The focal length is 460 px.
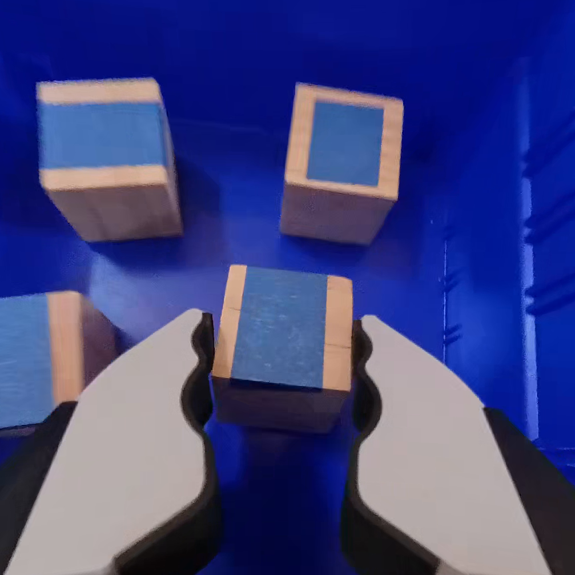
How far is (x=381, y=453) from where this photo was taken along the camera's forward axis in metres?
0.077

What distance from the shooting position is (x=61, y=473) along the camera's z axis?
73 millimetres

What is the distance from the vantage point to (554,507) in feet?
0.220

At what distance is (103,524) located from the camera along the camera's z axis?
6.4 centimetres

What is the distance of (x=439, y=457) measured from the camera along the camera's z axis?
0.076 meters

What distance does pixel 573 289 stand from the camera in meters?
0.122

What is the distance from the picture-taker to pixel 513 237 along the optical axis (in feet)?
0.507

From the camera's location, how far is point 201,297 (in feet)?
0.601

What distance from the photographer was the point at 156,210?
0.562ft
